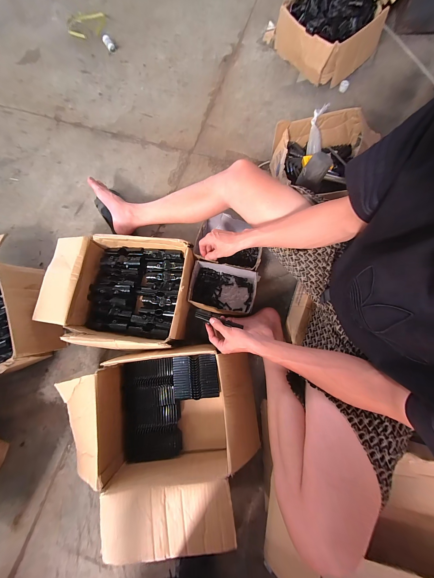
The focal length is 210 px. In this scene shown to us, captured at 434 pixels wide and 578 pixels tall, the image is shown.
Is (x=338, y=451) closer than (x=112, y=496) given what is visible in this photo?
Yes

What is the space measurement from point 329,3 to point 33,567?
6.821 feet

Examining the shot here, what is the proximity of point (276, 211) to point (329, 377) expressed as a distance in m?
0.385

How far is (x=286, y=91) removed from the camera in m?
0.890

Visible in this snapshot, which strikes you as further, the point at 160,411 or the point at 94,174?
the point at 94,174

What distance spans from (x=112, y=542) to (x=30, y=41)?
192.2 centimetres

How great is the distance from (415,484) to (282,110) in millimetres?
1210

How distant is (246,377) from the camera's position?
0.597 meters

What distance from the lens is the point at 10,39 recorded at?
39.36 inches

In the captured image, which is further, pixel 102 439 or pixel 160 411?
pixel 160 411

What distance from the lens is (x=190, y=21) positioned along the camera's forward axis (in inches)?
39.28

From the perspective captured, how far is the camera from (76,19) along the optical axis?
0.986 metres

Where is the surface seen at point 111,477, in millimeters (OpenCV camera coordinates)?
(-265, 472, 525)

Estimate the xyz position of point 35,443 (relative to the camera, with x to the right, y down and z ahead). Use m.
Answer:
(-0.549, 0.468, 0.635)

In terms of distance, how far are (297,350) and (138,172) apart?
0.859 m

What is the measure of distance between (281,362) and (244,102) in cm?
103.7

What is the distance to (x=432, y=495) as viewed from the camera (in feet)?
1.248

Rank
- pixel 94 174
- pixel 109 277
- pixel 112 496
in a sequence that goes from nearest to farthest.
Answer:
pixel 112 496 < pixel 109 277 < pixel 94 174

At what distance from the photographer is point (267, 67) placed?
3.024 feet

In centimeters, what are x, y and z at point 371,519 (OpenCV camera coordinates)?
(22.5, 33.6, 30.5)

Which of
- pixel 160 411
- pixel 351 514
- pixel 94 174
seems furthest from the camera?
pixel 94 174

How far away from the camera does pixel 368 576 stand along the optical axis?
1.125 ft

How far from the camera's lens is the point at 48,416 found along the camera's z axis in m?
0.649
